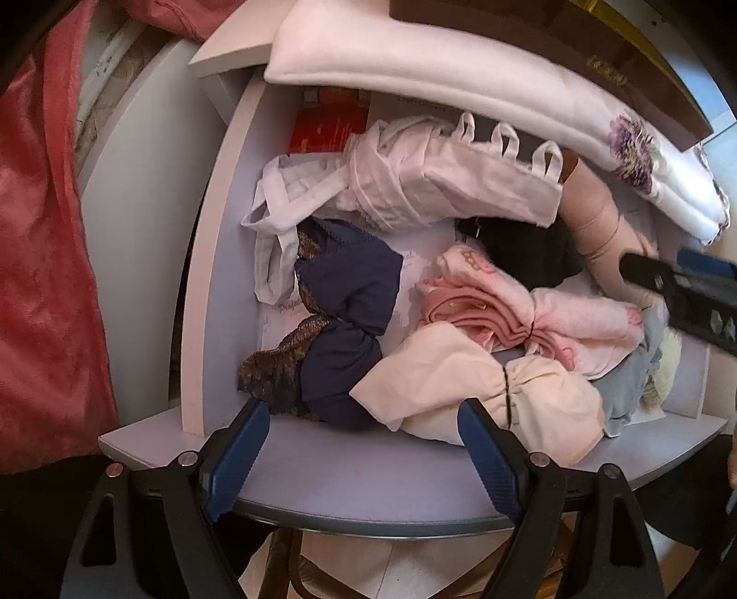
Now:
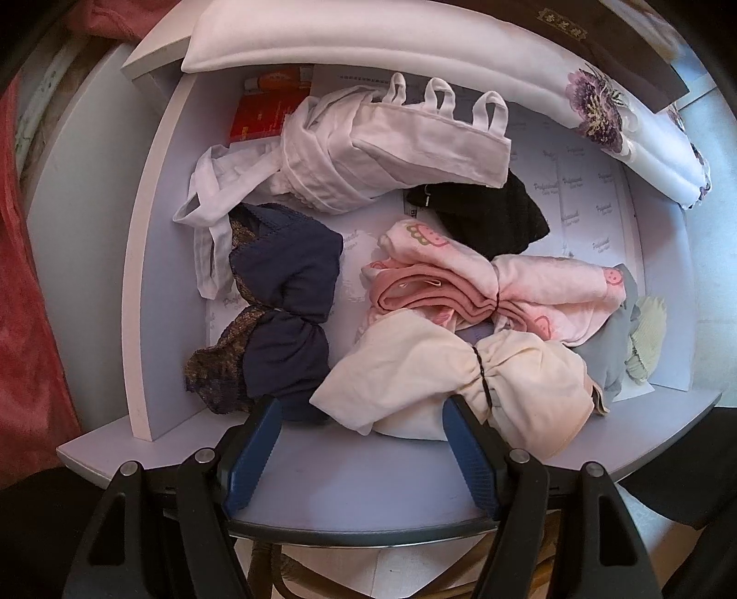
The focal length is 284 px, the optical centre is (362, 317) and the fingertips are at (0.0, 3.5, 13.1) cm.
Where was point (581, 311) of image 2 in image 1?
[602, 347]
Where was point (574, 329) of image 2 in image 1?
[594, 363]
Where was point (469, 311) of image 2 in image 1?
[506, 335]
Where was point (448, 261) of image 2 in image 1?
[494, 288]
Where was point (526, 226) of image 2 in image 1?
[562, 263]
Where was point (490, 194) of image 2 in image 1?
[535, 231]
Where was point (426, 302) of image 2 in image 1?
[470, 322]
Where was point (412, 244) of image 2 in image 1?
[465, 269]
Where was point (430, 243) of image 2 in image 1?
[481, 269]
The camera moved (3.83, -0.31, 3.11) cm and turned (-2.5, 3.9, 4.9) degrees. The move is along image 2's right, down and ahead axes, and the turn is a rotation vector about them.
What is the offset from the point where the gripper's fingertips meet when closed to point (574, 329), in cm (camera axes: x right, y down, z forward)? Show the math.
Match in image 1: (594, 363)
Lens distortion: too large to triangulate
Depth ≈ 15.2 cm
Right of the camera ≈ 14.3 cm
Down from the camera ≈ 0.8 cm
Offset = (right, down, depth) - fingertips = (14.3, 0.8, 15.2) - (0.0, 3.5, 13.1) = (14.3, -2.7, 2.1) cm
Is that point where the fingertips would close? no
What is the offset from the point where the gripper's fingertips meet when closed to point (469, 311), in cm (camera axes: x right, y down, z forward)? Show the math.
Match in image 1: (506, 335)
Lens distortion: too large to triangulate
Depth ≈ 15.5 cm
Right of the camera ≈ 6.1 cm
Down from the camera ≈ -0.3 cm
Offset = (right, down, depth) - fingertips = (6.1, -0.3, 15.5) - (0.0, 3.5, 13.1) = (6.1, -3.8, 2.4) cm
Is that point where the fingertips would close? no
